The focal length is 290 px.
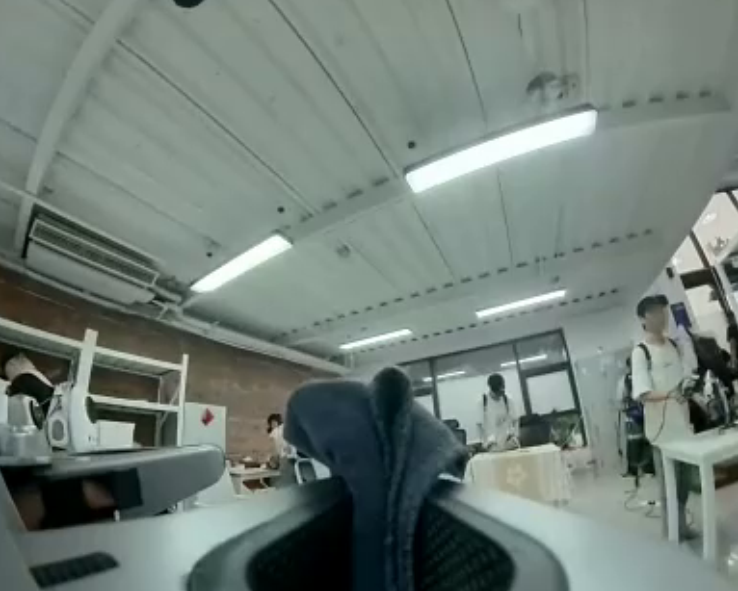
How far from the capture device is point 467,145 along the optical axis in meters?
1.56

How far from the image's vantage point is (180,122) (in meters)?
1.59

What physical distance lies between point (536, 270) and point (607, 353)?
2.23 metres

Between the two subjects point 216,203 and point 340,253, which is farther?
point 340,253

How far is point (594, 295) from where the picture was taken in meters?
4.34

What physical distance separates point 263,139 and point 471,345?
487.3cm

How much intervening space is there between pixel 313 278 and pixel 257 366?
6.771ft

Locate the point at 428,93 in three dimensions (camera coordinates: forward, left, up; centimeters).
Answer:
(161.3, -34.5, 124.4)

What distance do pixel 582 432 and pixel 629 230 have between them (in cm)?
335.4

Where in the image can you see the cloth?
(372, 526)

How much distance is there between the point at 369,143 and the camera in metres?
1.94

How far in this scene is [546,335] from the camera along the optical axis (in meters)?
4.81

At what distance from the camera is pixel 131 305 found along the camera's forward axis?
2.90 meters

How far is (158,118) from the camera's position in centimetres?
153.2

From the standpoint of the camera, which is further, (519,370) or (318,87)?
(519,370)

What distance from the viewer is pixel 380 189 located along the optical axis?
7.298 ft

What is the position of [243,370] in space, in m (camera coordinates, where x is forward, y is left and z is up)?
(4.221, 1.952, -1.123)

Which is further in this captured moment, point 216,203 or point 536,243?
point 536,243
